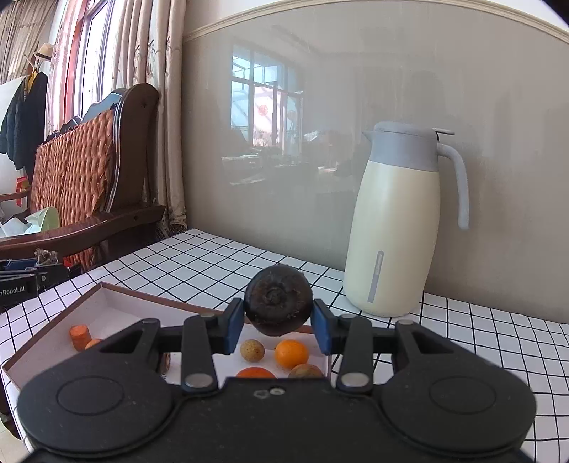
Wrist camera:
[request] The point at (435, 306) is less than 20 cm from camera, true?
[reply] no
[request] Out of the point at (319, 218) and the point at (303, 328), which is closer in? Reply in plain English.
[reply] The point at (303, 328) is nearer.
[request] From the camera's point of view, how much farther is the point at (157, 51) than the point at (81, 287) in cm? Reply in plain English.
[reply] My estimate is 15.4 cm.
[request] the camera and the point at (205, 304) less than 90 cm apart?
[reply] yes
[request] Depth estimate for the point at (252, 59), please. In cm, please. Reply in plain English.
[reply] 49.2 cm or so.
